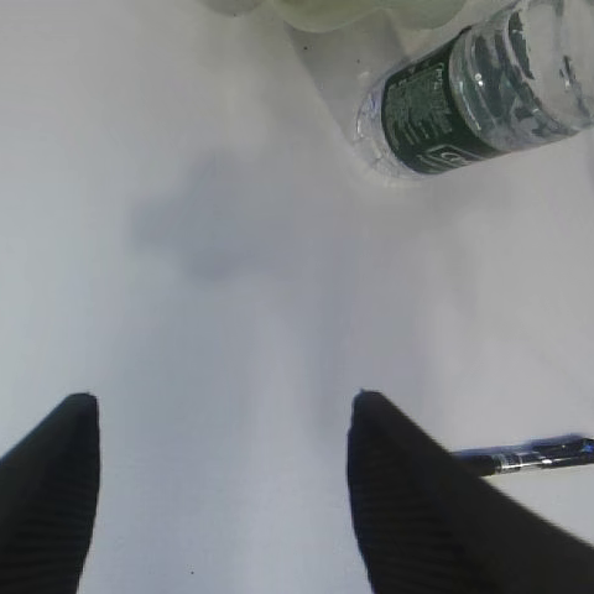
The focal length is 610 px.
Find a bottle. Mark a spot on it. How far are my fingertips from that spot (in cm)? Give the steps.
Where the fingertips would meet: at (226, 437), depth ≈ 12.0 cm
Bottle: at (520, 81), depth ≈ 24.1 cm
Ahead = object depth - fingertip depth = 24.1 - 12.0 = 12.1 cm
Right of the fingertips ≈ 11.8 cm
Down from the fingertips ≈ -10.9 cm
Total distance = √(ahead² + right² + down²) = √(12.1² + 11.8² + (-10.9)²) = 20.1 cm
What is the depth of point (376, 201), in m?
0.343
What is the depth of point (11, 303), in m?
0.280
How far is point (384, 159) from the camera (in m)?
0.327
